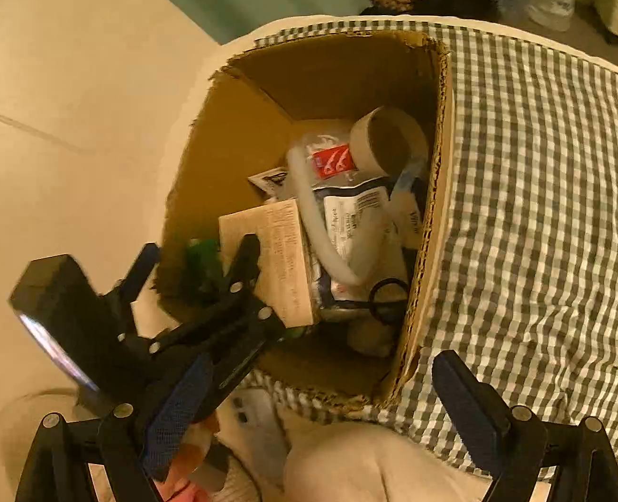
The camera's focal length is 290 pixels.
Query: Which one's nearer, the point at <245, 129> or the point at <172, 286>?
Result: The point at <172, 286>
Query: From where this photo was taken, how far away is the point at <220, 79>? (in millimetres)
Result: 254 mm
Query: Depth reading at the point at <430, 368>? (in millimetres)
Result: 254 mm
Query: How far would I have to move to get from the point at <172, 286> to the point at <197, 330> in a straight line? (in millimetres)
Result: 123 mm
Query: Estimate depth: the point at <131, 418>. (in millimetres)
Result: 64 mm
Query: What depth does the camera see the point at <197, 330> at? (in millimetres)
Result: 158 mm
